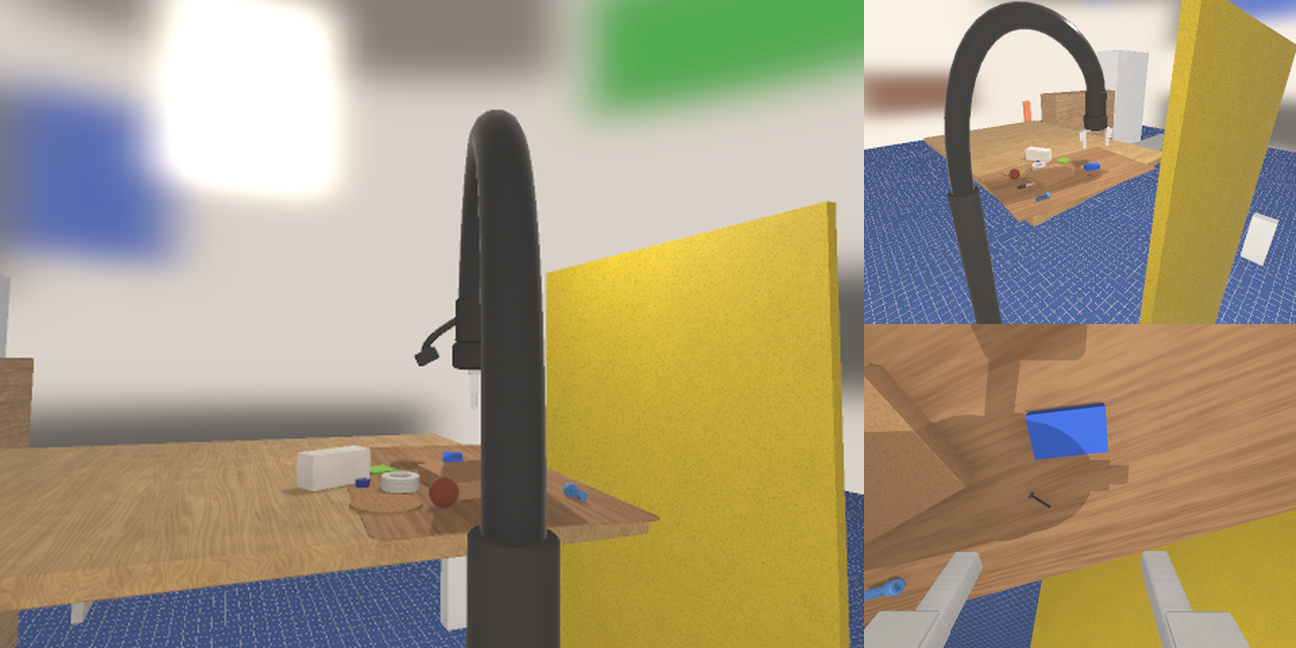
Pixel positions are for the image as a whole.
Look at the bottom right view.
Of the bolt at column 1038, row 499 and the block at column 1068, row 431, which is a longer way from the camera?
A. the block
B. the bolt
B.
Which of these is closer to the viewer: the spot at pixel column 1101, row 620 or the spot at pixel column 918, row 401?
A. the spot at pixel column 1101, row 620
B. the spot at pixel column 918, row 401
B.
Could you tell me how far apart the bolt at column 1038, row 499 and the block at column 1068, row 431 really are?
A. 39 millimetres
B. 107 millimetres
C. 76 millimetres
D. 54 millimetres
C.
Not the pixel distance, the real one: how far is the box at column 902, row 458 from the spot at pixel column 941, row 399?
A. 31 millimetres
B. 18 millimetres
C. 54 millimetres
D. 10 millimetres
C.
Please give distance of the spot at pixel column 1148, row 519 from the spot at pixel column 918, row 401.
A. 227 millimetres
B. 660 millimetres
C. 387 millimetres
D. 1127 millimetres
A.
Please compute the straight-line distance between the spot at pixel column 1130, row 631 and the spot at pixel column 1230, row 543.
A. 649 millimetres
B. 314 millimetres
B.
